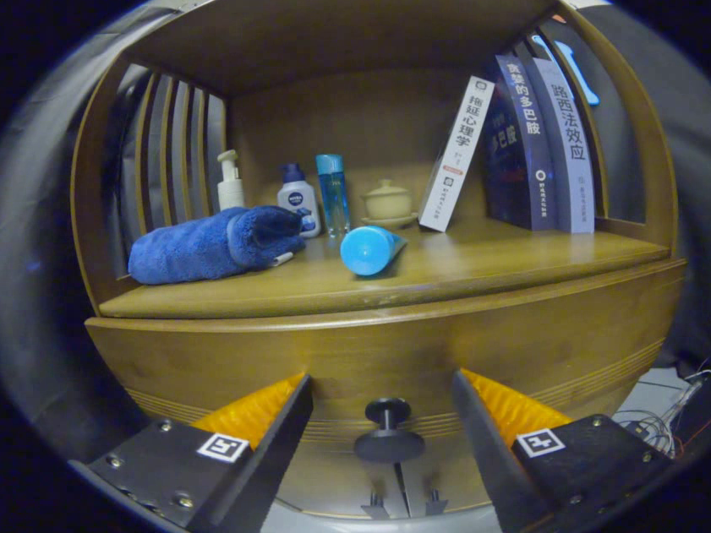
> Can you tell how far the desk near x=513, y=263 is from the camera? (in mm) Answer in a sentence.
The desk near x=513, y=263 has a depth from the camera of 160 mm.
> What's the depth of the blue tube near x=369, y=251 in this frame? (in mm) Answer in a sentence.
The blue tube near x=369, y=251 lies at roughly 169 mm from the camera.
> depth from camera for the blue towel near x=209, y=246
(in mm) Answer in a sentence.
From the viewpoint of this photo, the blue towel near x=209, y=246 is 214 mm away.
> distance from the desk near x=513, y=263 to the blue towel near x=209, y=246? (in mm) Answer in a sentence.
The actual distance between the desk near x=513, y=263 and the blue towel near x=209, y=246 is close to 235 mm.
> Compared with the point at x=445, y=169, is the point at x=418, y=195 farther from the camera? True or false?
True
